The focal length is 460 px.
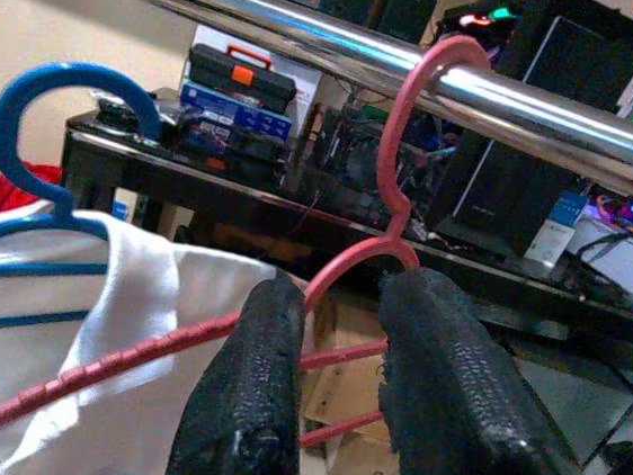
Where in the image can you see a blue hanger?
[26, 87]

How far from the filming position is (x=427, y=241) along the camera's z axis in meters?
0.83

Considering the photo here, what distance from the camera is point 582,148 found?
0.15 meters

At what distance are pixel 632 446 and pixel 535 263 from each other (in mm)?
629

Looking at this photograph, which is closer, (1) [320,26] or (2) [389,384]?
(2) [389,384]

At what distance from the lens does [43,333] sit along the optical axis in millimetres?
238

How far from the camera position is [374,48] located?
6.91 inches

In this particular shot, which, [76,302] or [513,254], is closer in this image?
[76,302]

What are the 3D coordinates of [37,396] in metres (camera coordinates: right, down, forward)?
(-0.097, 0.055, 0.154)

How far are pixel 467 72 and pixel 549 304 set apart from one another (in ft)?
2.77

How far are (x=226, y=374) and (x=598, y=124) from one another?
0.15m

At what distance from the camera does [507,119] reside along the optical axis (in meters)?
0.16

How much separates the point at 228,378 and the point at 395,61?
145 millimetres

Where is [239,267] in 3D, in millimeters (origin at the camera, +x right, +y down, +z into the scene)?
(-47, 18, 272)

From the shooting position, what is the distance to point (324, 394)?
0.98m

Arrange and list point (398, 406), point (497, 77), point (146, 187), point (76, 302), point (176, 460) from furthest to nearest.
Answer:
point (146, 187)
point (76, 302)
point (497, 77)
point (398, 406)
point (176, 460)

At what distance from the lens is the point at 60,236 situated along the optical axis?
8.97 inches

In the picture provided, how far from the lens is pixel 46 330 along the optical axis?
0.24 meters
